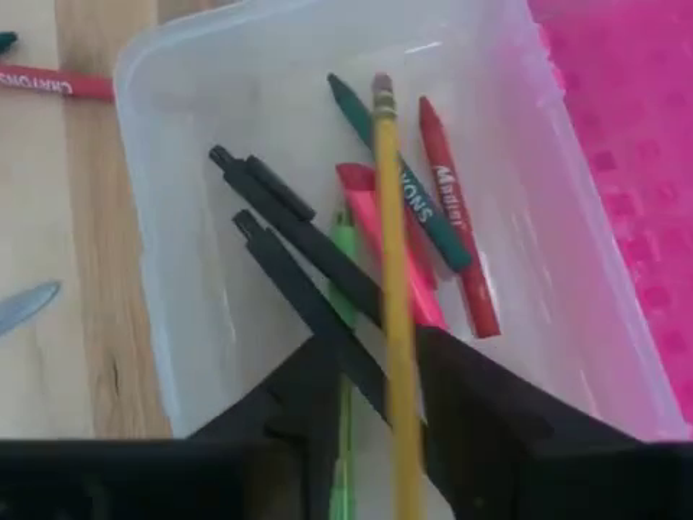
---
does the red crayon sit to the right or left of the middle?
right
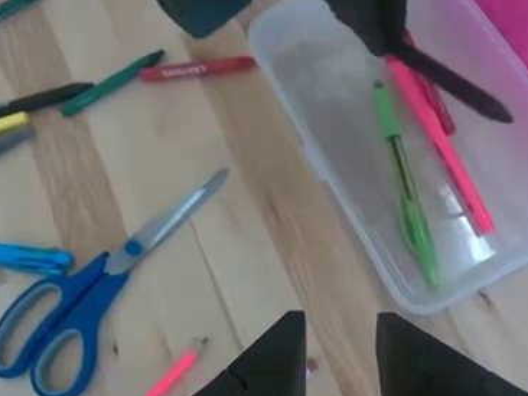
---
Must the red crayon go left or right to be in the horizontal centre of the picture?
right
